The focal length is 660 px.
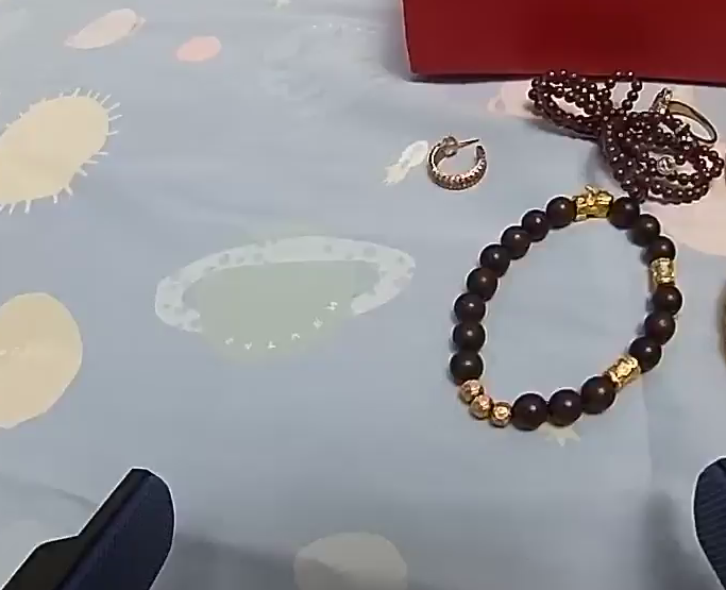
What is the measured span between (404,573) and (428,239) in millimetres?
90

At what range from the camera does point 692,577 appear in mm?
116

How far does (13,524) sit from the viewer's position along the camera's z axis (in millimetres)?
149

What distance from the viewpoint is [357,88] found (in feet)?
0.73

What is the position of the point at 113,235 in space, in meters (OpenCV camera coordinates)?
(-0.081, -0.019, 0.201)

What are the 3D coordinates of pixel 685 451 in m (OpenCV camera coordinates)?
(0.072, 0.036, 0.132)

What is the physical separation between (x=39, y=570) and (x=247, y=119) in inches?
6.83

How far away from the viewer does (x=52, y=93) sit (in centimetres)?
25.7

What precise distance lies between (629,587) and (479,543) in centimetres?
3.4

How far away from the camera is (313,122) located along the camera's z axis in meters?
0.21

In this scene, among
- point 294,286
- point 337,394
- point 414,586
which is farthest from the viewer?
point 294,286

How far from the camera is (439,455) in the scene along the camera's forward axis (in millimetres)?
144

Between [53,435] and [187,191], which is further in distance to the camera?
[187,191]

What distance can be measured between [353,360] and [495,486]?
0.05m

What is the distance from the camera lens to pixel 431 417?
150 millimetres

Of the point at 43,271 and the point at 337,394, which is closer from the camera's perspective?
the point at 337,394

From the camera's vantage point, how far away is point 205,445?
0.15 meters

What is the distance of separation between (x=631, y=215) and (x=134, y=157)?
0.546 feet

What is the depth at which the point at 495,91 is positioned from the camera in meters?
0.21

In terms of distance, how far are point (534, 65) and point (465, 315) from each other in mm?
97

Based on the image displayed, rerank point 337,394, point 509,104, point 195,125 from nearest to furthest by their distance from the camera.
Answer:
point 337,394 < point 509,104 < point 195,125

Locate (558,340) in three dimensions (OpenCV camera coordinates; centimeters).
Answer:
(4.8, 1.1, 15.5)
